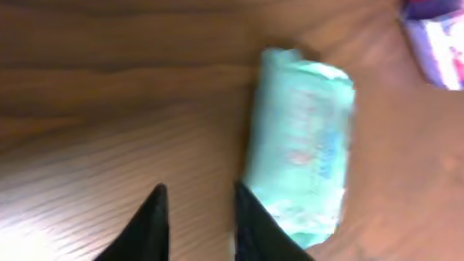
In the photo, the purple patterned pack @ [442, 21] is found to the right of the gripper.
The Euclidean distance from the gripper fingertips to the teal tissue pack @ [300, 141] is 10.4 cm.
The fingertips would draw even with the purple patterned pack @ [442, 21] after a forward move of 21.8 cm.
